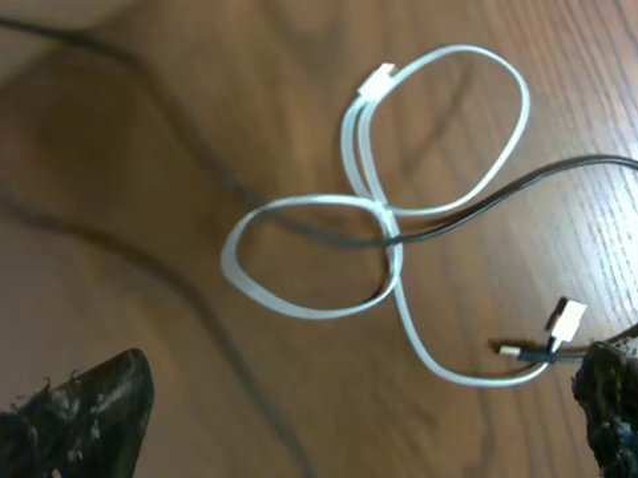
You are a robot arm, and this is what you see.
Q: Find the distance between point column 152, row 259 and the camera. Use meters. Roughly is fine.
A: 0.32 m or so.
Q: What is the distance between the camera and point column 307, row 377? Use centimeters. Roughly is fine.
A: 32 cm from the camera.
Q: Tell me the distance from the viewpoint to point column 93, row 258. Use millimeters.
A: The depth is 336 mm.
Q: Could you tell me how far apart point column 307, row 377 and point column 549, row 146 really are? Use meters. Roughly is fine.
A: Around 0.23 m, point to point.
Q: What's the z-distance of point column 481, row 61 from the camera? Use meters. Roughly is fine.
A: That's 0.24 m.
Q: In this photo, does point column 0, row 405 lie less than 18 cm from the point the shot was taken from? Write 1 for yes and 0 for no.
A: 0
